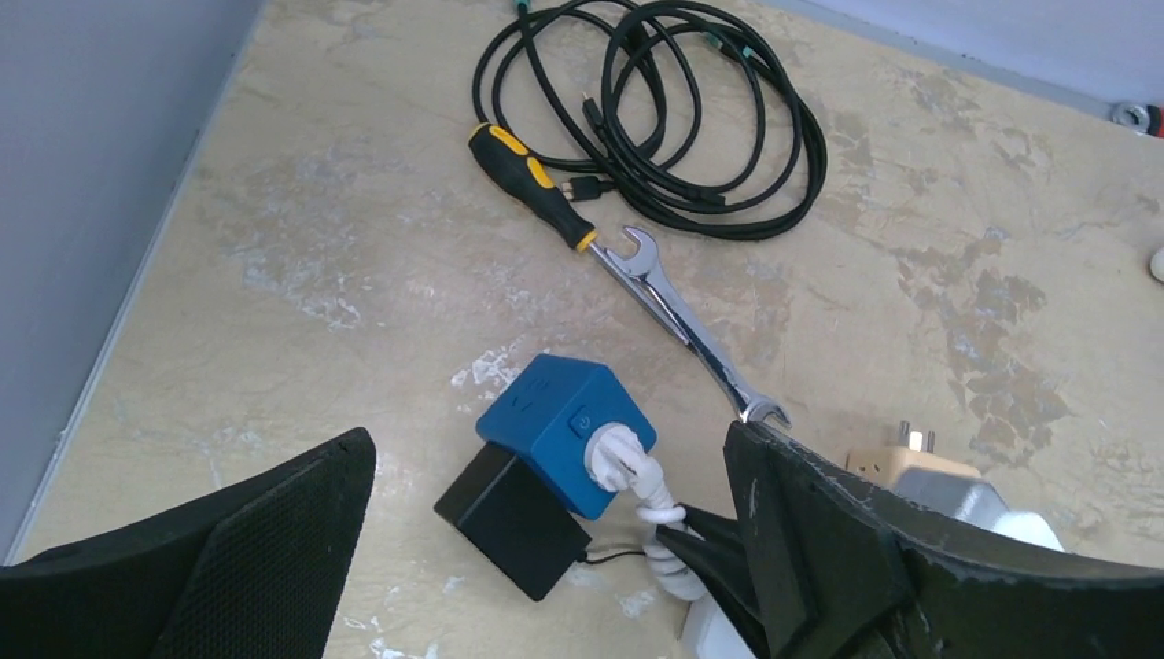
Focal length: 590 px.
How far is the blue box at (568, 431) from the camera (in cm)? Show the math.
True span ≈ 5.9 cm
Edge pixels: (536, 471), (614, 377)
Span in the image = √((614 − 536)² + (471 − 377)²) = 122 px
Depth = focal length × true span ÷ span in the image = 590 × 5.9 ÷ 122 = 28.5 cm
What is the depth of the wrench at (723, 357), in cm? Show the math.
True span ≈ 15.0 cm
Edge pixels: (632, 256), (785, 426)
Span in the image = √((785 − 632)² + (426 − 256)²) = 229 px
Depth = focal length × true span ÷ span in the image = 590 × 15.0 ÷ 229 = 38.6 cm
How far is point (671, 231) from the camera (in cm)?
40.4
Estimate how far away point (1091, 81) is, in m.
0.512
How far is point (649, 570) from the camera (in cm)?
35.0
